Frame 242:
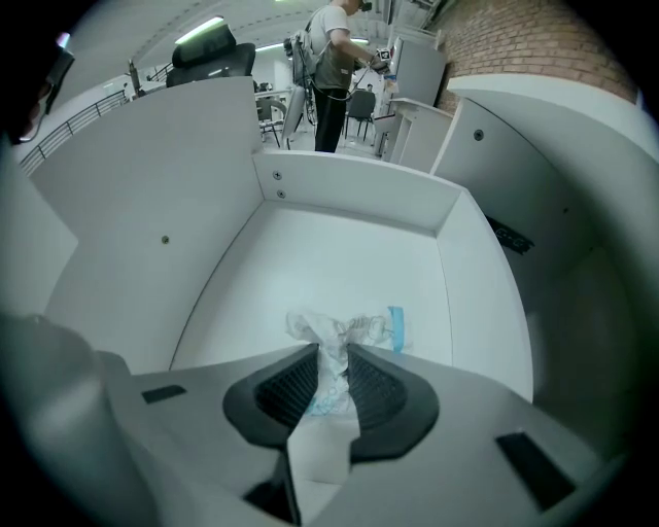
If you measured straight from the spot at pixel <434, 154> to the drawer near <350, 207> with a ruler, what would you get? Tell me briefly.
It's about 0.682 metres.
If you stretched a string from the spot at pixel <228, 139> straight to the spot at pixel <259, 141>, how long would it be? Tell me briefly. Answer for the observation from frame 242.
Straight line: 0.061 metres.
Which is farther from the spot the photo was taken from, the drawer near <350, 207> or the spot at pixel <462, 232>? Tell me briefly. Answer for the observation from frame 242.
My answer is the drawer near <350, 207>.
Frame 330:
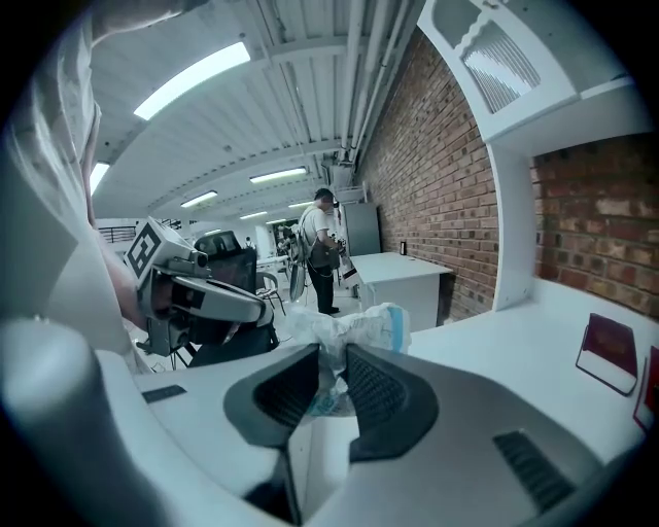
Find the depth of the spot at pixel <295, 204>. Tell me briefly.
It's about 3.970 metres away.
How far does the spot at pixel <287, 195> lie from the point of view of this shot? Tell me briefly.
Roughly 3.890 metres.
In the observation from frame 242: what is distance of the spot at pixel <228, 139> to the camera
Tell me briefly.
The spot at pixel <228, 139> sits about 0.127 metres away.
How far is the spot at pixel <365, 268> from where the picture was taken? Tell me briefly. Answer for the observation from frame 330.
Around 1.289 metres.
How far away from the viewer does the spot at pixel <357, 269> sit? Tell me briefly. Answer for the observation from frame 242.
Approximately 0.189 metres.
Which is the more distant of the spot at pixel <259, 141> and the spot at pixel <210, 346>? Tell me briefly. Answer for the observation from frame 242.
The spot at pixel <259, 141> lies farther out.
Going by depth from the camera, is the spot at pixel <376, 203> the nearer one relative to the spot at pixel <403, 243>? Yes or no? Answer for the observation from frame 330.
no
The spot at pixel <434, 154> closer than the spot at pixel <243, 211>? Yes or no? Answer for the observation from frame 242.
no
